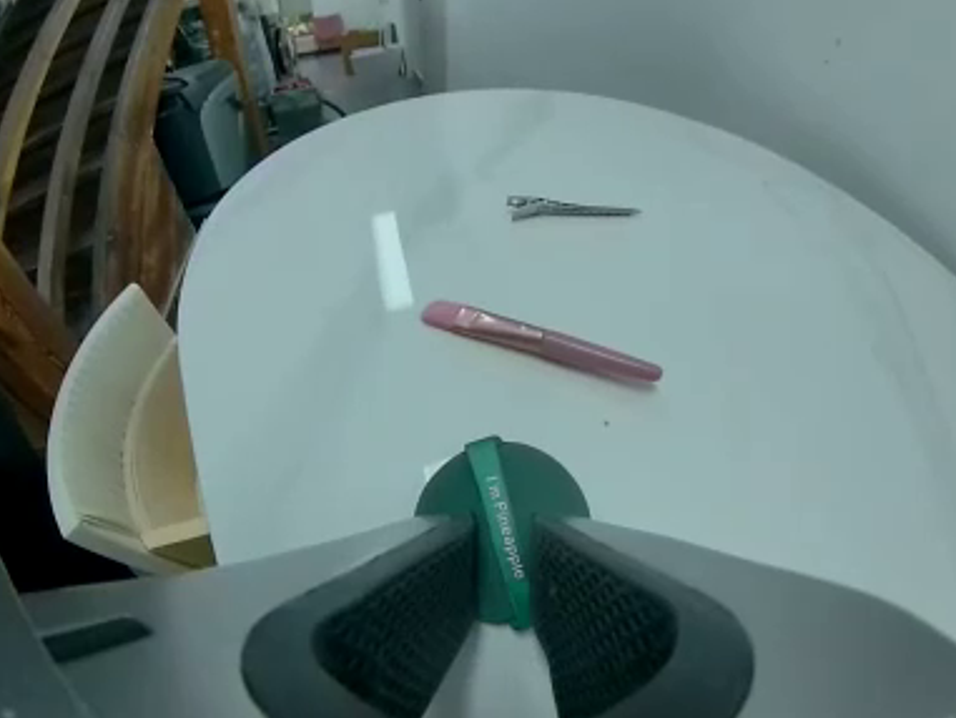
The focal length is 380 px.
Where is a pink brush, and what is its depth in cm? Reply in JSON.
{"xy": [543, 342], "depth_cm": 16.4}
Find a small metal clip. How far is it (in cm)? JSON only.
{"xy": [570, 209], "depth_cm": 24.2}
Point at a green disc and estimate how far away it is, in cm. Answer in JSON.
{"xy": [500, 498], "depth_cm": 11.6}
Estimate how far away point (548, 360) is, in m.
0.165
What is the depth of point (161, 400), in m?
0.300
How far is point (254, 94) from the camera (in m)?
1.768
